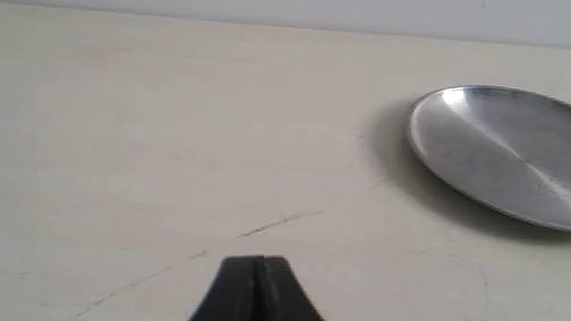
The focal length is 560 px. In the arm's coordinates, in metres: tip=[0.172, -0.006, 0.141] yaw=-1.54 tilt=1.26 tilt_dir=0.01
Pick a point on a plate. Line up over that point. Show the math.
Plate: at (521, 154)
Where the gripper would land: below the image
Offset right in the image ≈ 0.242 m
Offset up in the image ≈ 0.305 m
Image right, in the arm's axes = (cos(yaw), sin(yaw)) = (cos(-1.54), sin(-1.54)) = (0.031, -1.000)
Image up, in the arm's axes = (-sin(yaw), cos(yaw)) = (1.000, 0.031)
Move = offset right × image right + offset up × image up = 0.242 × (0.031, -1.000) + 0.305 × (1.000, 0.031) = (0.313, -0.233) m
Target = tip + move = (0.172, -0.006) + (0.313, -0.233) = (0.485, -0.239) m
Length of the move = √(0.313² + (-0.233)²) = 0.390 m
Already lined up (within 0.02 m)? 0.390 ≥ 0.02, so no
